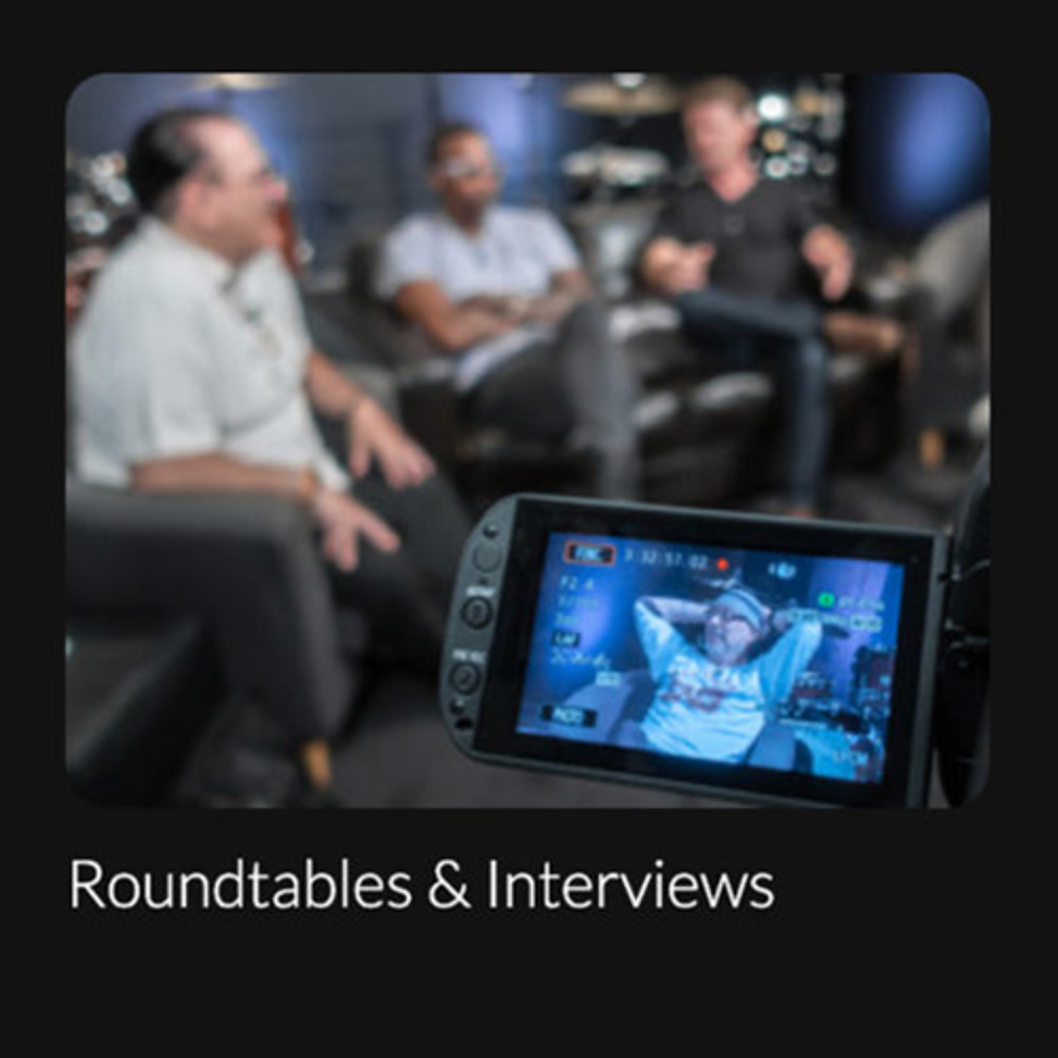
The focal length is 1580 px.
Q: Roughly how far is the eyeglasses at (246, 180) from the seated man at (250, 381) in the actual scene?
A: ~30.6 cm
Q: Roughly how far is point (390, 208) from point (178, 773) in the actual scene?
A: ~122.2 cm
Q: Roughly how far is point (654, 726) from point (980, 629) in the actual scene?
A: ~35.6 cm
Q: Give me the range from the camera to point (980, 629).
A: ~165.9 cm
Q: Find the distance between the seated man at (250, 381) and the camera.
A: ~235.1 cm
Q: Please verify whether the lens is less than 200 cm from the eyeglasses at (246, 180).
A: no
